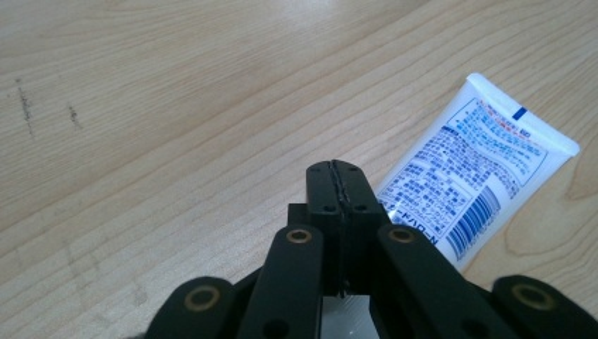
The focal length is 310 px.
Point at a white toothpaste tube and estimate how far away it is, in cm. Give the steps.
Pixel: (488, 151)
Edges: (425, 133), (517, 209)
Size in pixels = sqrt((517 - 425)^2 + (209 - 133)^2) = 119 px
True size: about 5.3 cm
Depth = focal length * true size / size in pixels = 310 * 5.3 / 119 = 13.8 cm
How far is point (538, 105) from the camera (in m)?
0.163
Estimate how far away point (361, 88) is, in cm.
16.6
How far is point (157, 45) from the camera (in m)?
0.176
